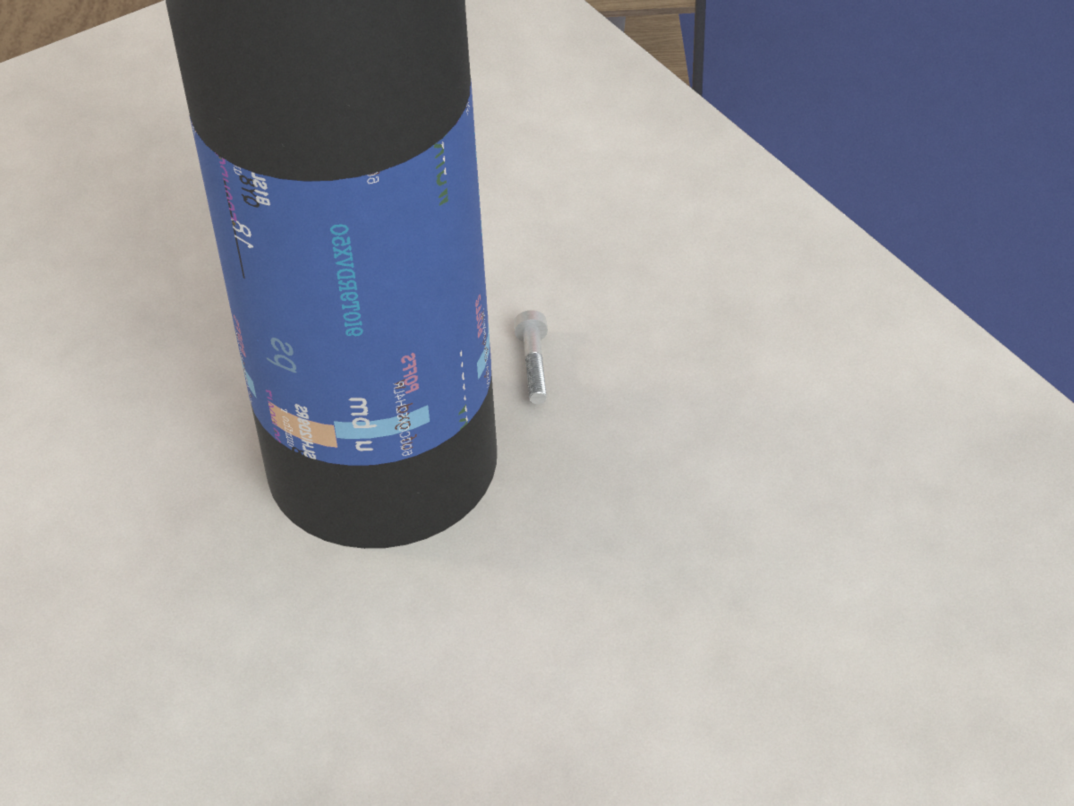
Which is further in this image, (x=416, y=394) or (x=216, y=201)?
(x=416, y=394)

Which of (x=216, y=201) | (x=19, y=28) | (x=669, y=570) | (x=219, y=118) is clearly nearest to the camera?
(x=219, y=118)

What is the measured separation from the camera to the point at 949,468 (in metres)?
0.595

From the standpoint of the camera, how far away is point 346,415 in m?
0.534

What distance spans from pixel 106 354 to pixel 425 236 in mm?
192

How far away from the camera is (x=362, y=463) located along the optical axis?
55.0 cm

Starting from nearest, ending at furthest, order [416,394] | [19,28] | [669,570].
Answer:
[416,394], [669,570], [19,28]

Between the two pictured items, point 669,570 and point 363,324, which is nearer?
point 363,324

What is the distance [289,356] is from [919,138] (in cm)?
158.9

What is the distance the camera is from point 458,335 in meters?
0.532

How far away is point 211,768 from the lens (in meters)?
0.527

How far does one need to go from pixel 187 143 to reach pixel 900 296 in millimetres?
282

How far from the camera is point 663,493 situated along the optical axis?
591 millimetres

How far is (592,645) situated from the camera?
552 millimetres

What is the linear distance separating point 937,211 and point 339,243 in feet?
4.998

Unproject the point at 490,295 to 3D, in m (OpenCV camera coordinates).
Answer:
(-0.016, -0.038, 0.657)

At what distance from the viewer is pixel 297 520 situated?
58.4 centimetres

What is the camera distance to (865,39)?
83.99 inches

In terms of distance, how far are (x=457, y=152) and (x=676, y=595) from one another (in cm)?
15.8

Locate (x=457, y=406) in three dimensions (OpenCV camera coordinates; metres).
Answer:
(-0.024, 0.001, 0.551)

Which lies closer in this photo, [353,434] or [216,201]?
[216,201]

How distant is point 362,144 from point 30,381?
0.223m

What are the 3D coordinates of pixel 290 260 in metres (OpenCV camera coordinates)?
(-0.066, -0.038, 0.492)
